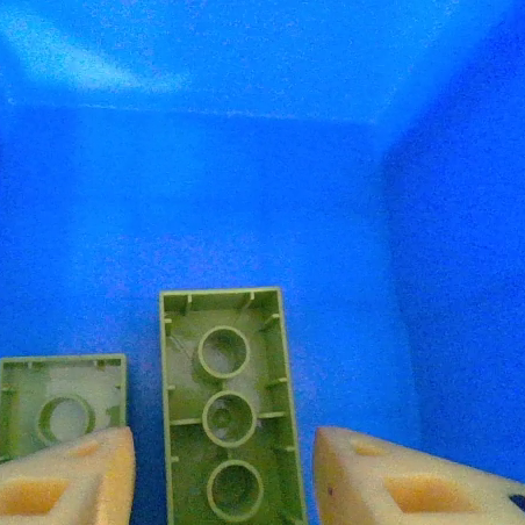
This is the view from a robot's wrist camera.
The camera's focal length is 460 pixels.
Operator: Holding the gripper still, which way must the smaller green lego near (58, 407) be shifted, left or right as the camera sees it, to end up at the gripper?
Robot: right
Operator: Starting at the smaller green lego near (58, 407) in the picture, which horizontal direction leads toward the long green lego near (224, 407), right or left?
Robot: right
